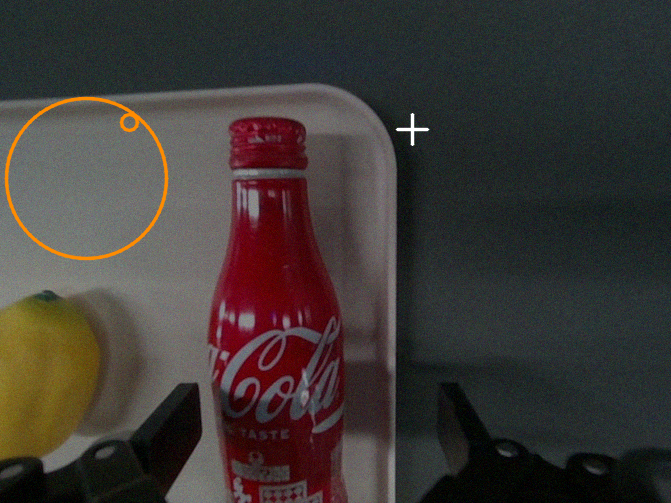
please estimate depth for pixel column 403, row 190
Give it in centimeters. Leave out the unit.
17.7

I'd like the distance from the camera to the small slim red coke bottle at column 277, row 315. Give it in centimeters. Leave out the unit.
13.4

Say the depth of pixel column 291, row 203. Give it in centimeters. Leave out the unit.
14.1

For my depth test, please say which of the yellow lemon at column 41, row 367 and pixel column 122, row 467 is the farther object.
yellow lemon at column 41, row 367

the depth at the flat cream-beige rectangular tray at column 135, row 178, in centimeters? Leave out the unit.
19.3

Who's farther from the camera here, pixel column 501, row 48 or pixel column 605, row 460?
pixel column 501, row 48

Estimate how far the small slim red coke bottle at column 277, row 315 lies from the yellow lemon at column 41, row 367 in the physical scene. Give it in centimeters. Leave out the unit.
11.3

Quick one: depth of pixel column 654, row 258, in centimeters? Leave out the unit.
16.6

